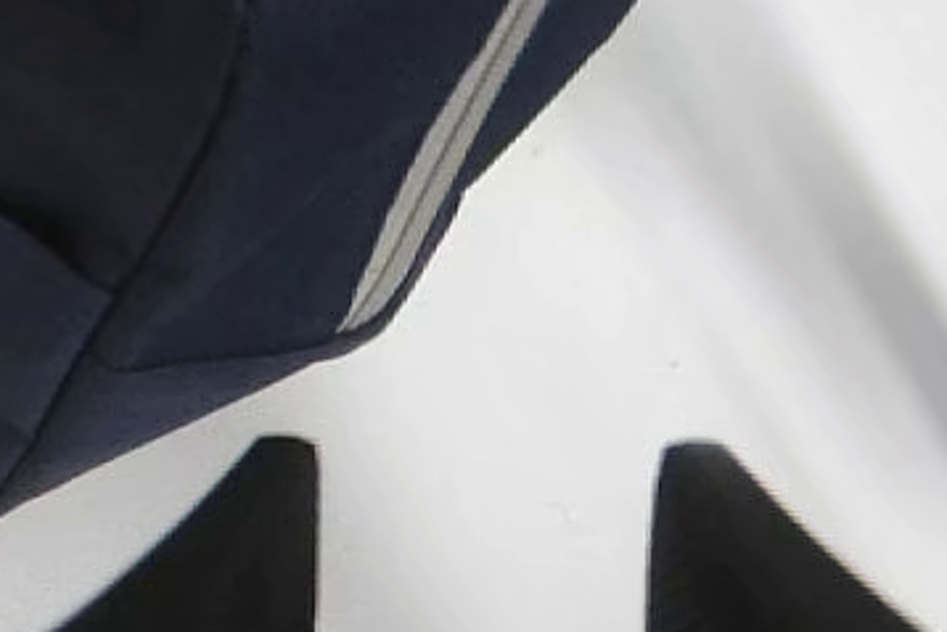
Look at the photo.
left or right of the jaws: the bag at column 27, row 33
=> left
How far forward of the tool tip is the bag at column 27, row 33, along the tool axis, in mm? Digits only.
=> 97
